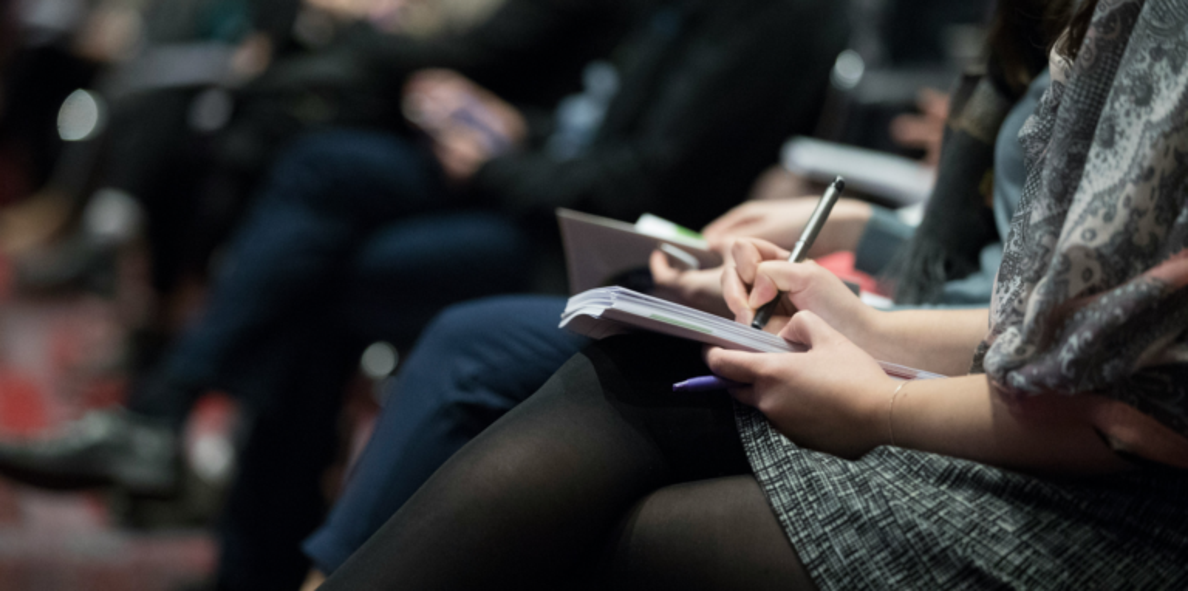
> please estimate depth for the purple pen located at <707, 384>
87.7 centimetres
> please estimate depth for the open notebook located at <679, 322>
84.1 centimetres
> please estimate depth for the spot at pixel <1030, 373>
76.2 centimetres
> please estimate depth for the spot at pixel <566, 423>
85.9 centimetres
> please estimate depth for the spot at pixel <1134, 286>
73.8 centimetres
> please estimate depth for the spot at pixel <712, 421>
88.2 centimetres
